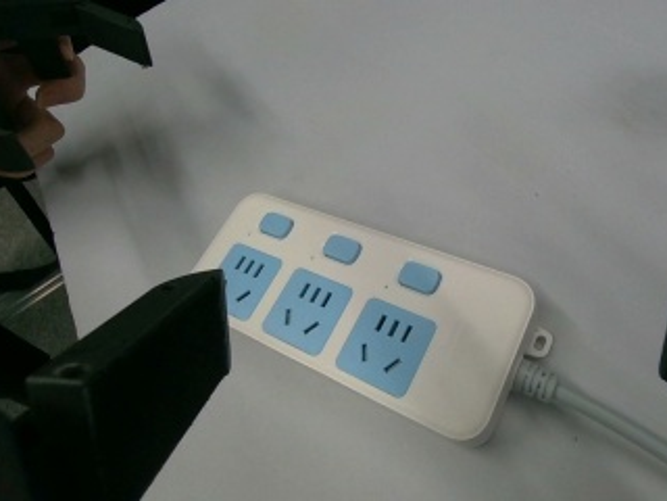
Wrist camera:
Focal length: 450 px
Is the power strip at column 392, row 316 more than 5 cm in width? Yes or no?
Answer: yes
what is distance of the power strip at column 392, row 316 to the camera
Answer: 19.5 cm
